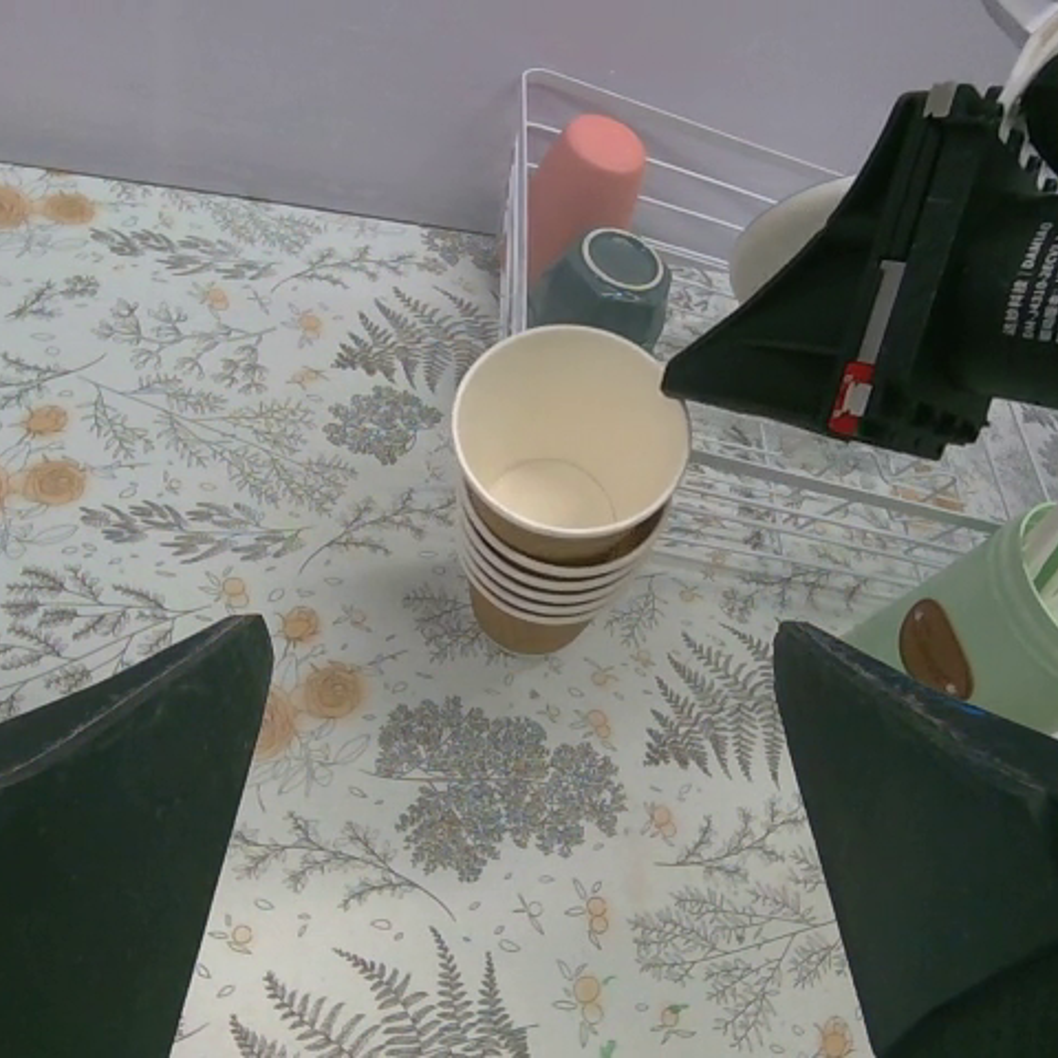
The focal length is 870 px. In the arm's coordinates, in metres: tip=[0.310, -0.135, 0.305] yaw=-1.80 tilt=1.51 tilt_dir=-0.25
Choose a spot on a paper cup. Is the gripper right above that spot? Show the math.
Paper cup: at (571, 439)
Spot straight below the gripper: (286, 943)
Gap right in the image ~ 0.064 m
Gap up in the image ~ 0.169 m
Image right, in the arm's axes = (cos(yaw), sin(yaw)) = (cos(-1.80), sin(-1.80)) = (-0.227, -0.974)
Image up, in the arm's axes = (-sin(yaw), cos(yaw)) = (0.974, -0.227)
Move = gap right * image right + gap up * image up = 0.064 * (-0.227, -0.974) + 0.169 * (0.974, -0.227) = (0.150, -0.101) m
New position = tip + move = (0.310, -0.135) + (0.150, -0.101) = (0.460, -0.236) m
Length of the move = sqrt(0.150**2 + (-0.101)**2) = 0.181 m
Lined up (within 0.02 m)? 0.181 >= 0.02, so no
